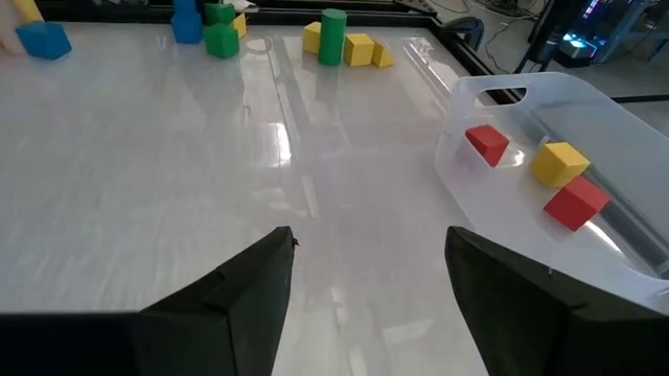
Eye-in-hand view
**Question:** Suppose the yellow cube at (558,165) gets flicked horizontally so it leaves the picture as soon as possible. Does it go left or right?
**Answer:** right

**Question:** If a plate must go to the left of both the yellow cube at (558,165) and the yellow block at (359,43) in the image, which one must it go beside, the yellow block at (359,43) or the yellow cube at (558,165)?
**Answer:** the yellow block

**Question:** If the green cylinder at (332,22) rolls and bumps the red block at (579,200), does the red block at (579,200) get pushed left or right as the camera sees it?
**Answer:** right

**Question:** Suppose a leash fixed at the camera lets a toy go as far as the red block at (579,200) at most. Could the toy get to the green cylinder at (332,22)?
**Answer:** no

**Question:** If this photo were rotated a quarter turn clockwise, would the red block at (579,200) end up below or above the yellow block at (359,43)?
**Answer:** below

